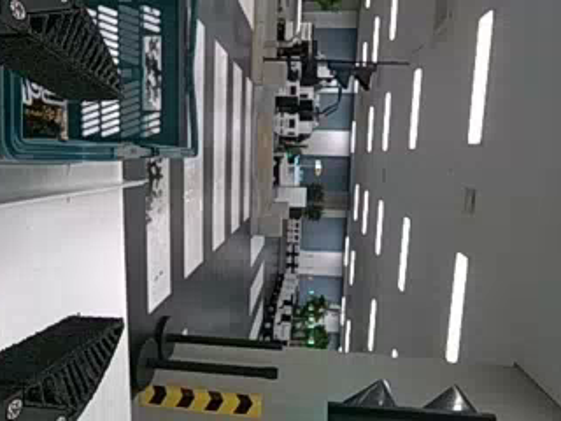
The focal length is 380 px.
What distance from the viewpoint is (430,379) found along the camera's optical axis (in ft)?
9.06

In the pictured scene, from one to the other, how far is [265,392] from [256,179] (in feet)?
15.48

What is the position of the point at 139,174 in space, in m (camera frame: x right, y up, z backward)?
(-0.865, 0.221, -2.291)

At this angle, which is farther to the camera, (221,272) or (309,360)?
(221,272)

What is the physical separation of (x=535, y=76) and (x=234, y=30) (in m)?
3.30

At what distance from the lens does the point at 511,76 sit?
3295 millimetres

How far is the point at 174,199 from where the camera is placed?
292.8cm

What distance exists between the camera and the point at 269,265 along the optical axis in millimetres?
10380

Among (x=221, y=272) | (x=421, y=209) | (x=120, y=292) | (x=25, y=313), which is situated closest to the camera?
(x=25, y=313)

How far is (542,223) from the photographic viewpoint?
9.111 feet

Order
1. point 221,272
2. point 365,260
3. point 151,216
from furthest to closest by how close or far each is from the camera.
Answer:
point 365,260 > point 221,272 > point 151,216

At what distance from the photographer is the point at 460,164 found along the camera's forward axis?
4.34 meters

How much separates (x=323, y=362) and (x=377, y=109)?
7893 millimetres

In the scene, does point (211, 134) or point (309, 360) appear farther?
point (211, 134)

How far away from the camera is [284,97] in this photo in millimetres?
8947

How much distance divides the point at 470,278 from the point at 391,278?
3445 millimetres

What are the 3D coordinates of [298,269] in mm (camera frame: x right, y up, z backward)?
(621, -2034, -13236)

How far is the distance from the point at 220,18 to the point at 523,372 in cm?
424.9

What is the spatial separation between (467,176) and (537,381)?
6.871ft

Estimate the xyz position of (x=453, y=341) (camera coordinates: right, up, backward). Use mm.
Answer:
(1878, -1427, -4210)

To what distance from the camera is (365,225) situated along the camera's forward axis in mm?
10741

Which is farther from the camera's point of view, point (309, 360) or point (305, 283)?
point (305, 283)

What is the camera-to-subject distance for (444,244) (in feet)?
15.41
